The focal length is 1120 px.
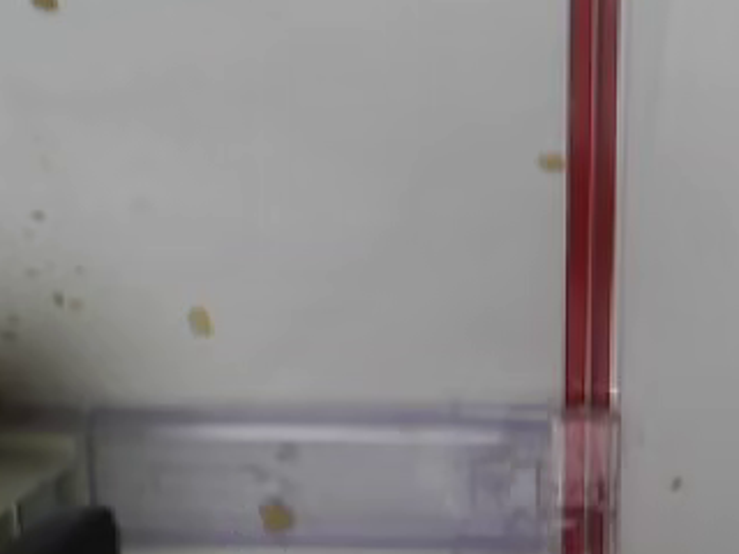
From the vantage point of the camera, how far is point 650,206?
0.23 m

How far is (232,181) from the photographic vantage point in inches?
9.75

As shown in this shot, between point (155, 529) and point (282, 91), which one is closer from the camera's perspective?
point (282, 91)

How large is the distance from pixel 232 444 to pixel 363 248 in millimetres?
55

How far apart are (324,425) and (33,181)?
3.21 inches

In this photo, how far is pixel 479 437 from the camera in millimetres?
250

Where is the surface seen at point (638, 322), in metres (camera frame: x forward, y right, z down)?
(0.239, 0.058, 0.010)

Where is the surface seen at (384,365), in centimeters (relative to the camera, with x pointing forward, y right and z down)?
(25.1, 0.3, 2.0)

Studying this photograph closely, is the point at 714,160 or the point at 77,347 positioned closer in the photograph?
the point at 714,160

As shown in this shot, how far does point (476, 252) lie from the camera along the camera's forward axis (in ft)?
0.80

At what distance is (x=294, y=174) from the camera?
0.24 meters

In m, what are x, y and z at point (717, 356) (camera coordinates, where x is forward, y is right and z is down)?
(0.238, 0.075, 0.017)

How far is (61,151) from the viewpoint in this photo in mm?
252

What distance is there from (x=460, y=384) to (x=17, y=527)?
0.09 meters

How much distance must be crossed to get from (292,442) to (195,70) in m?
0.08

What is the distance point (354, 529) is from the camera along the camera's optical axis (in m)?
0.26

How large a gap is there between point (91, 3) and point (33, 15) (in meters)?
0.01

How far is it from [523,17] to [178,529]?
0.14 metres

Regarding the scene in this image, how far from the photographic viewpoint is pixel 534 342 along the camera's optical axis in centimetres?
24.4

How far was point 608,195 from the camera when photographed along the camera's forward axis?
235mm

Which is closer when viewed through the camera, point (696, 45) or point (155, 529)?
point (696, 45)
